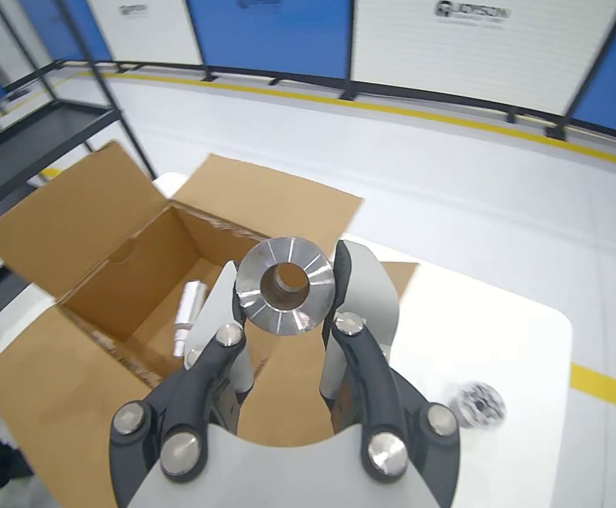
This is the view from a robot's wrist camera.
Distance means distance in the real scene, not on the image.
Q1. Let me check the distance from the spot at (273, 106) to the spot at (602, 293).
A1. About 2.30 metres.

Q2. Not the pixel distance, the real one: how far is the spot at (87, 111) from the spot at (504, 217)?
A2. The distance is about 1.75 metres.

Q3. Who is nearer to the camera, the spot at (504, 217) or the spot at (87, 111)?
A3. That would be the spot at (87, 111).

